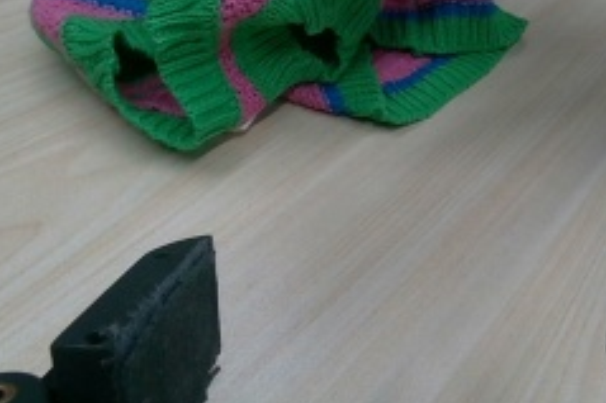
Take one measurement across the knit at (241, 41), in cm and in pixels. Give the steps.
True size ≈ 20.1 cm
Endpoints: (46, 41), (515, 41)
Apparent size = 515 − 46 = 469 px
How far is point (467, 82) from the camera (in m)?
0.248
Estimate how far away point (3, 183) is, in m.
0.185
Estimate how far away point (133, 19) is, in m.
0.217
